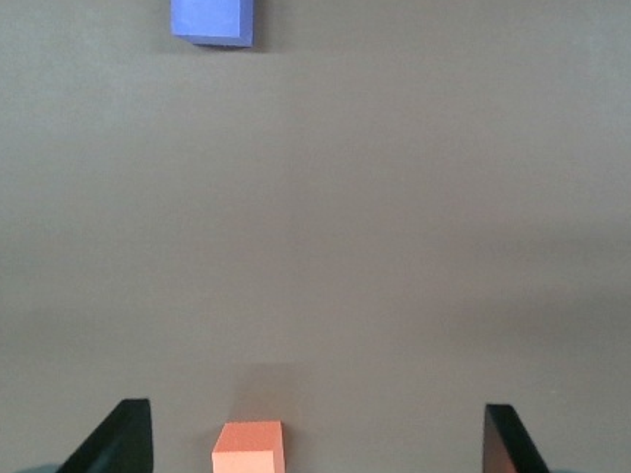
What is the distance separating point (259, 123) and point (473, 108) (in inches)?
8.32

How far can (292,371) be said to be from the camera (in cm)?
60.8

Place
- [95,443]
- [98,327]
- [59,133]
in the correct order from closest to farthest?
[95,443], [59,133], [98,327]

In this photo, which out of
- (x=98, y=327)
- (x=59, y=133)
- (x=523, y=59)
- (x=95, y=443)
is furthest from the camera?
(x=98, y=327)

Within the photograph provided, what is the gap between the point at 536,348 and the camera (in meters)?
0.585

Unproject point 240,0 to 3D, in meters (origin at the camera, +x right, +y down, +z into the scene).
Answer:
(-0.064, -0.203, 0.482)

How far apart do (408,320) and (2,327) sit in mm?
423

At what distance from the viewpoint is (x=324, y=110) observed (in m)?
0.550

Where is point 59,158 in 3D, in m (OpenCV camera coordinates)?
(-0.253, -0.078, 0.576)

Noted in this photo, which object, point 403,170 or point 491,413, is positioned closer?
point 491,413

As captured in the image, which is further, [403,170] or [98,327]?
[98,327]

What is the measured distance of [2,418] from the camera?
25.16 inches

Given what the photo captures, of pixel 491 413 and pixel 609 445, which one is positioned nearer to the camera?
pixel 491 413

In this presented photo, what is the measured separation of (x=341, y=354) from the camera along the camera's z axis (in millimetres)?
600

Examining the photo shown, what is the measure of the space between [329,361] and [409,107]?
0.275 meters

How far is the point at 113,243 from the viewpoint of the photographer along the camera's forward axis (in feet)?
1.939

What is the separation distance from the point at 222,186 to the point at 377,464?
1.128 ft

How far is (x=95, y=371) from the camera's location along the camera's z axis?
0.622 m

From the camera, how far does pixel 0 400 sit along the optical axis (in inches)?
24.99

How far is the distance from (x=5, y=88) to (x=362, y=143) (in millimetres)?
353

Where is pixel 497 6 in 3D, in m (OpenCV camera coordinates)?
(0.174, -0.221, 0.518)

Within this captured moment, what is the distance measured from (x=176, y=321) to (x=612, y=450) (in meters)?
0.492

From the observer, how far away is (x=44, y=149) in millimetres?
575
